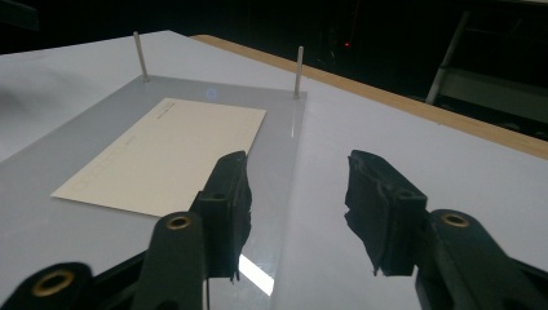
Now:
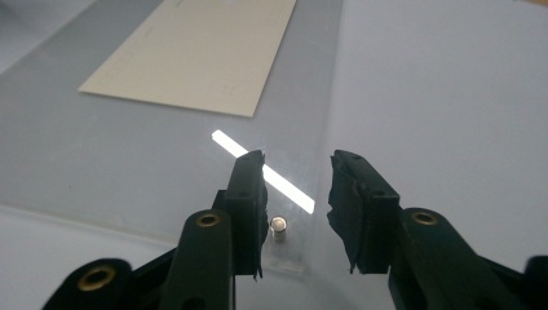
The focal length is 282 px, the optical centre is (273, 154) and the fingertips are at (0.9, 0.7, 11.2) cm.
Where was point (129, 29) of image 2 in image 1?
[112, 137]
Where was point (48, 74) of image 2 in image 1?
[24, 178]
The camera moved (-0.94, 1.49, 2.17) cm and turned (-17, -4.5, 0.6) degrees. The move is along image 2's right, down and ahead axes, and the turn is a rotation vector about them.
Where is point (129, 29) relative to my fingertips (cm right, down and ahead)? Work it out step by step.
Same point in image 1: (112, 137)
Lens distortion: small, but the parallax is too slight for a reliable depth
Estimated depth ≈ 25.6 cm
Right of the camera ≈ -13.2 cm
Down from the camera ≈ -11.5 cm
Offset = (right, down, depth) − fingertips = (-13.2, -11.5, 25.6) − (0.9, 0.7, 11.2) = (-14.1, -12.2, 14.4) cm
Would closing now pinch that exact spot? no
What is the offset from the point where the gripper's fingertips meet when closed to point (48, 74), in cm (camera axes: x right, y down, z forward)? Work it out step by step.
Same point in image 1: (24, 178)
Lens distortion: small, but the parallax is too slight for a reliable depth
Estimated depth ≈ 21.7 cm
Right of the camera ≈ -17.5 cm
Down from the camera ≈ -6.3 cm
Offset = (right, down, depth) − fingertips = (-17.5, -6.3, 21.7) − (0.9, 0.7, 11.2) = (-18.4, -7.0, 10.5) cm
Would closing now pinch that exact spot? no
